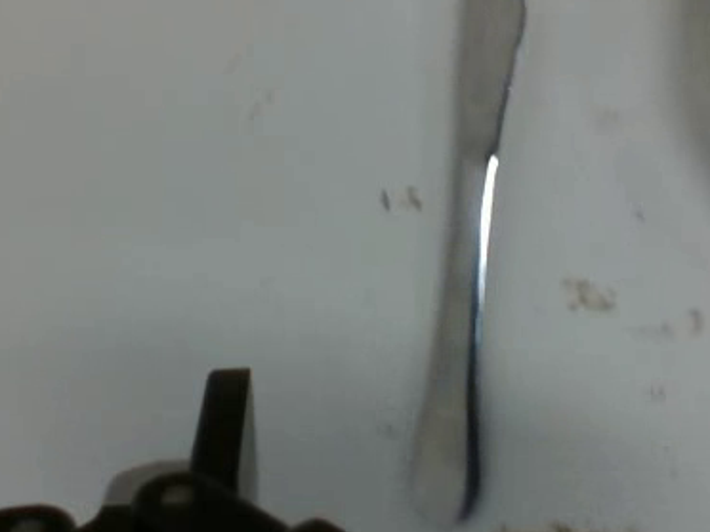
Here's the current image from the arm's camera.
The distance from the camera to point (432, 218) is 37 cm.
The distance from the camera to point (592, 485) is 34 cm.
In this photo, of point (12, 88) and point (523, 489), the one closer to the camera is point (523, 489).
The segment joining point (279, 117) and point (12, 88) has a length of 11 cm.
The camera sees point (279, 117) at a depth of 39 cm.
The distance of point (523, 489) from point (432, 218) is about 9 cm.
Relative to the camera, point (119, 149) sits at a depth of 41 cm.
Point (468, 401) has a depth from the camera of 35 cm.
